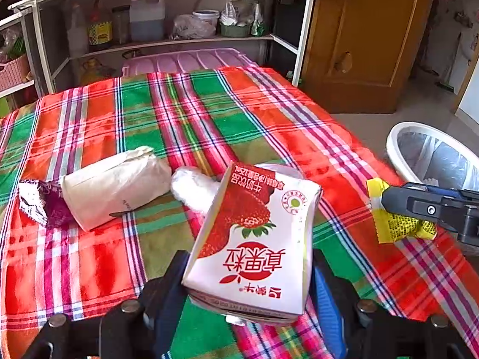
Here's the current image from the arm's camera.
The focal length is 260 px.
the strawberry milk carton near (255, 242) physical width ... 4.9 cm
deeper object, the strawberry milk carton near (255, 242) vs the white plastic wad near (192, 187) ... the white plastic wad
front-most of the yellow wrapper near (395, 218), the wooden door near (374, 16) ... the yellow wrapper
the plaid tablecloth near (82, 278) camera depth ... 15.3 cm
